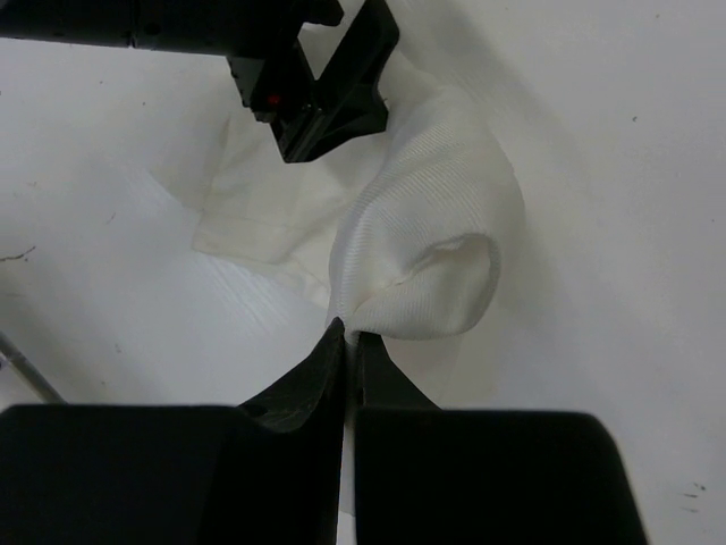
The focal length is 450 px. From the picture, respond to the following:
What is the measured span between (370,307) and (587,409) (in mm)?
312

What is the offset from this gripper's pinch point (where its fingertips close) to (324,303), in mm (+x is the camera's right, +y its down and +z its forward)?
(-35, 10, 228)

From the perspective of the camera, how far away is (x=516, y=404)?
375 millimetres

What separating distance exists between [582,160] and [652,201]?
0.203 feet

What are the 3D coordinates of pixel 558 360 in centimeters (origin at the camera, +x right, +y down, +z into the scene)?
(15.2, 7.5, 36.4)

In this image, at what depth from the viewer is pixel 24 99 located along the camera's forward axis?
37.8 cm

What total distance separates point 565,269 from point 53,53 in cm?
45.6

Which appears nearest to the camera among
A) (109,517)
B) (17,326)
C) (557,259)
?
(109,517)

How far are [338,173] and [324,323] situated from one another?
4.94 inches

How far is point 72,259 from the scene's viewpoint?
1.310 ft

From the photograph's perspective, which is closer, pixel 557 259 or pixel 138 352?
pixel 557 259

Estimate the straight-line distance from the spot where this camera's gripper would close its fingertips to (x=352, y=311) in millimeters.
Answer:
12

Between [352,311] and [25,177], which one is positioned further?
[25,177]

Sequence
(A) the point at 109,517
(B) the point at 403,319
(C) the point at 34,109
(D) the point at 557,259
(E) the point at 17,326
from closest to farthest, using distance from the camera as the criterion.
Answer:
(A) the point at 109,517, (B) the point at 403,319, (D) the point at 557,259, (C) the point at 34,109, (E) the point at 17,326

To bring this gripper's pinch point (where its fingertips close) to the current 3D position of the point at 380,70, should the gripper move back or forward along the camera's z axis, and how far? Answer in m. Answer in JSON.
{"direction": "forward", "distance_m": 0.057}

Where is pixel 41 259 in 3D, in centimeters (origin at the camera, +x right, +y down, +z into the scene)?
(-30.4, -0.9, 40.3)

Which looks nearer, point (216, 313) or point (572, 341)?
point (572, 341)

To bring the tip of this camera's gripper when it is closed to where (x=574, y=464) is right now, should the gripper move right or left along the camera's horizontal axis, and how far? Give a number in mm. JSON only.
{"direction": "right", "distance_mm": 20}

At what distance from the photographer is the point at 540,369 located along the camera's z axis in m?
0.367

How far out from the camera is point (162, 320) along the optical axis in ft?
1.310

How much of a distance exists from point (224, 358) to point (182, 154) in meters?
0.179

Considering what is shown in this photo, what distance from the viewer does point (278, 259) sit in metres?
0.376

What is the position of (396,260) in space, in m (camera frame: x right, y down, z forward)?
(0.008, -0.003, 0.146)

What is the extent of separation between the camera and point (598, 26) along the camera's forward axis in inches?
12.57

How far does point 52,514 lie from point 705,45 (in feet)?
1.386

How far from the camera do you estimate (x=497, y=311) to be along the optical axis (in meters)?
0.362

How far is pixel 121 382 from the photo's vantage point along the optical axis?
16.37 inches
